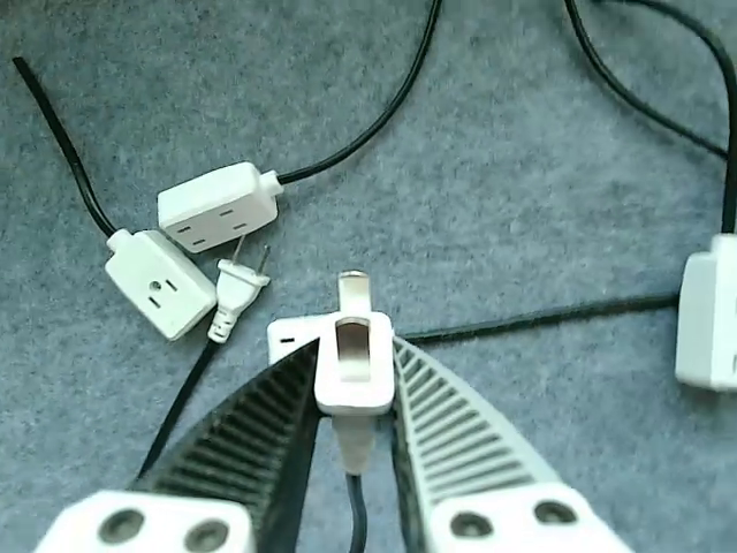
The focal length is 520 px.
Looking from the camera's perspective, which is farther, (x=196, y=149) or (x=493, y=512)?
(x=196, y=149)

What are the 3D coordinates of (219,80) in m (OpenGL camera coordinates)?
(-0.080, 0.107, -0.280)

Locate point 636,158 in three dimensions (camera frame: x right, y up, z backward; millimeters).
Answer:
(119, 54, -233)

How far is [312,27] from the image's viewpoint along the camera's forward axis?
0.27m

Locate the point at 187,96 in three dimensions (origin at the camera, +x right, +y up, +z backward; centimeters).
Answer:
(-9.9, 10.0, -28.4)

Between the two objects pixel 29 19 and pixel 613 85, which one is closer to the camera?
pixel 613 85

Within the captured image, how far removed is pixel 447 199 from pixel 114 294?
0.630 feet

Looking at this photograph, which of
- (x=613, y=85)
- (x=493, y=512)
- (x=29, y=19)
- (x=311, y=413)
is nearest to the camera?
(x=493, y=512)

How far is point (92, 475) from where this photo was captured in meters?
0.29

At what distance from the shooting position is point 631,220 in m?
0.23

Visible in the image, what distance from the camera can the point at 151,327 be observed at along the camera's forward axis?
0.940 ft

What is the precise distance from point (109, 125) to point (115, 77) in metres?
0.03

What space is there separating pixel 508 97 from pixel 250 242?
14.7cm

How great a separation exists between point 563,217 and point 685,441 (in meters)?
0.11

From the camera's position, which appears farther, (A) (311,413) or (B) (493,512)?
(A) (311,413)

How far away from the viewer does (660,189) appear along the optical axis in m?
0.23

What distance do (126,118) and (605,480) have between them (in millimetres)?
305

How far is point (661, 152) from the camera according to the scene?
0.756 feet

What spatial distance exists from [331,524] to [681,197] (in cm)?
22.1

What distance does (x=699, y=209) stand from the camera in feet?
0.74

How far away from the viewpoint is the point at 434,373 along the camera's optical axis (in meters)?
0.12

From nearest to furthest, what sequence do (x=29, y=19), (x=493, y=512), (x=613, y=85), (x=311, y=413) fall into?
1. (x=493, y=512)
2. (x=311, y=413)
3. (x=613, y=85)
4. (x=29, y=19)

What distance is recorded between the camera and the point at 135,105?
0.29 metres
